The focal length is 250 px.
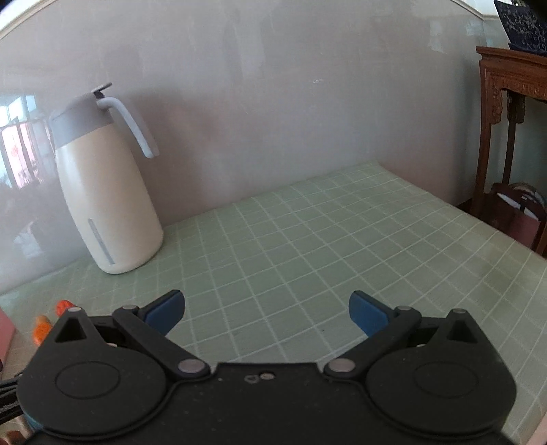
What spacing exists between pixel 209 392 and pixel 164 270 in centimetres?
31.2

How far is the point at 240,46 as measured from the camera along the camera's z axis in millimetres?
359

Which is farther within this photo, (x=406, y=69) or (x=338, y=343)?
(x=406, y=69)

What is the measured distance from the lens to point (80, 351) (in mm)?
51

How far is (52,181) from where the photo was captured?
344 millimetres

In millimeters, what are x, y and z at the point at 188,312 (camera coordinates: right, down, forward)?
(-86, 88, 261)

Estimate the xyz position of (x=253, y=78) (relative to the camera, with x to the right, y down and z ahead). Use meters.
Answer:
(-0.026, -0.274, 0.395)

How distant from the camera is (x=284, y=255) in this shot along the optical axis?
0.315 metres

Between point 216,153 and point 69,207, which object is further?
point 216,153

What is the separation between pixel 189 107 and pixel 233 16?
0.626ft

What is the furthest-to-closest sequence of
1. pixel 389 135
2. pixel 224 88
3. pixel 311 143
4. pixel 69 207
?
1. pixel 389 135
2. pixel 311 143
3. pixel 224 88
4. pixel 69 207

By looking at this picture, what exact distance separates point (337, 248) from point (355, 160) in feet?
1.009

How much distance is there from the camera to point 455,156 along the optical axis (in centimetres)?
64.3

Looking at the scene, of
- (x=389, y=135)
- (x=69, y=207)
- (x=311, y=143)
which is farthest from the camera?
(x=389, y=135)

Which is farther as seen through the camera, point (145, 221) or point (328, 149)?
point (328, 149)

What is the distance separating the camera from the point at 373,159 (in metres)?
0.545

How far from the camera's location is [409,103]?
511 millimetres

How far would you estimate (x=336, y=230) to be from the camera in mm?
339

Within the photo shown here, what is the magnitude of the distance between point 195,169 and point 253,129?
0.424 feet

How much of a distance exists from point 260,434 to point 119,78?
0.480 m

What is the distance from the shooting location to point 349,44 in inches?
16.04

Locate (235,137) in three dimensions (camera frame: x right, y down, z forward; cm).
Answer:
(-5.8, -17.1, 43.5)

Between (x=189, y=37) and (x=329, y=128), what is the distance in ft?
1.069
